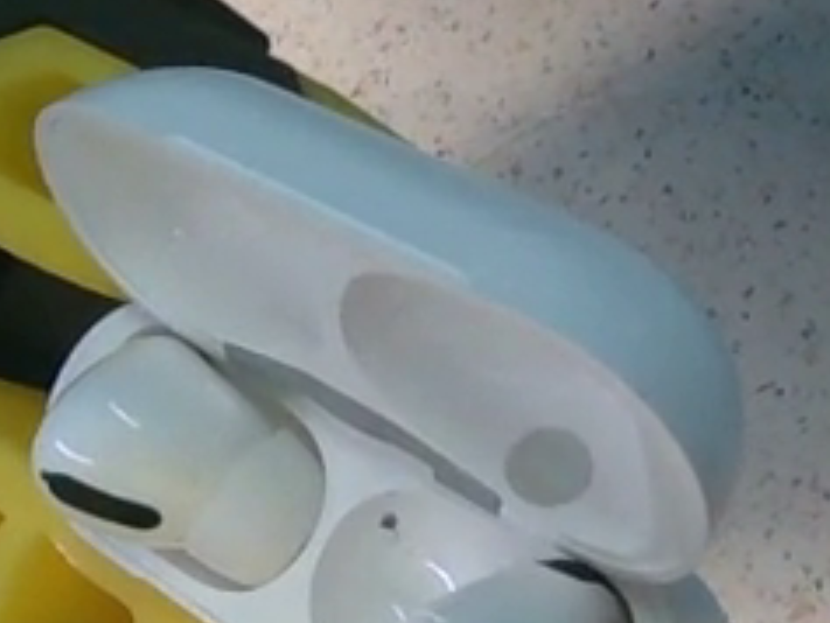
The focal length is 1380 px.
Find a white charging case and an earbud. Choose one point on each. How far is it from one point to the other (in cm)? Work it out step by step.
White charging case: at (509, 390), depth ≈ 8.6 cm
Earbud: at (159, 449), depth ≈ 10.0 cm
Offset in the image plane ≈ 2.7 cm
Depth offset = 10.0 - 8.6 = 1.4 cm
Distance = √(offset in the image plane² + depth offset²) = √(2.7² + 1.4²) = 3.0 cm
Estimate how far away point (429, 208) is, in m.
0.087
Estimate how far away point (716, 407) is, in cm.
8.3
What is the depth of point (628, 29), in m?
0.382
